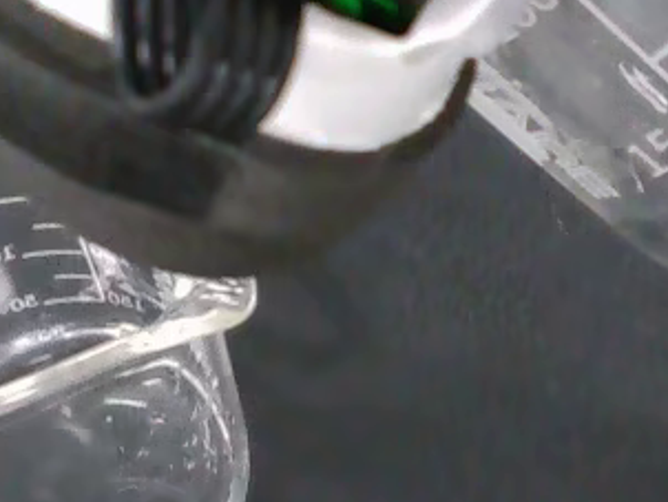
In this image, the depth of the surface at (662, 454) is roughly 27 cm.
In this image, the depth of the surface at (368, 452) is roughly 28 cm.
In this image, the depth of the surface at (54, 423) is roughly 28 cm.
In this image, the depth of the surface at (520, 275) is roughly 30 cm.
